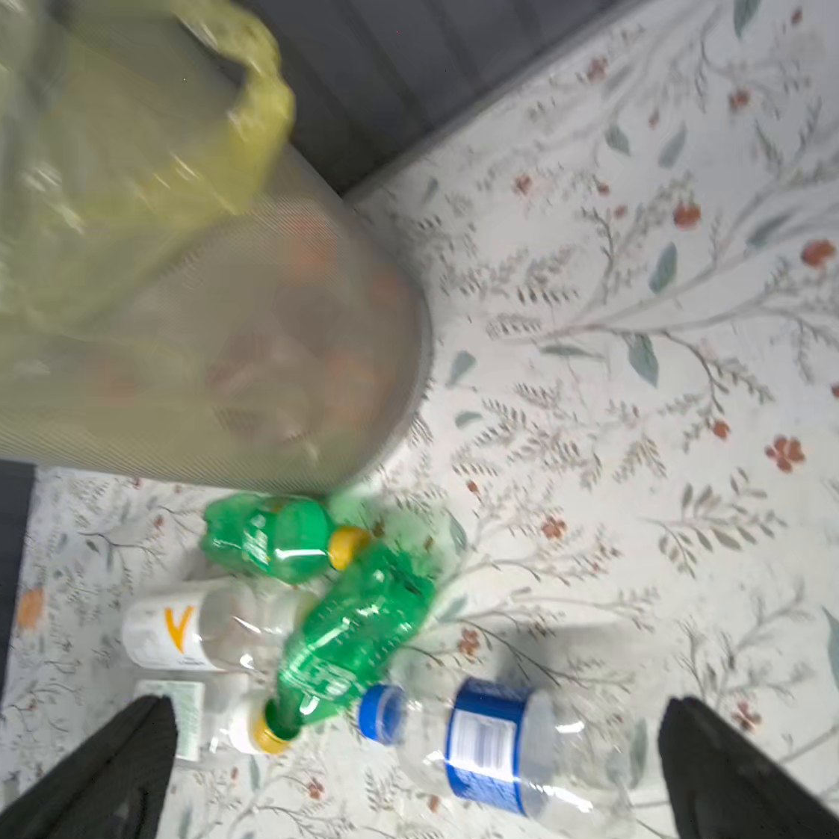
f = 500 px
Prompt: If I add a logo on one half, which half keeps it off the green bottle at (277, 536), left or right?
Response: right

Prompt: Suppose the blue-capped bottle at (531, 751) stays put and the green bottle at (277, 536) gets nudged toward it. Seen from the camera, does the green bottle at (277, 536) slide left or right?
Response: right

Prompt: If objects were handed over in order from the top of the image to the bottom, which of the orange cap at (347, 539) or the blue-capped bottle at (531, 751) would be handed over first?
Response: the orange cap

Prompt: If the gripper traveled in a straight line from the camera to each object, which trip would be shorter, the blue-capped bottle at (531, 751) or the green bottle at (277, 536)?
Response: the blue-capped bottle

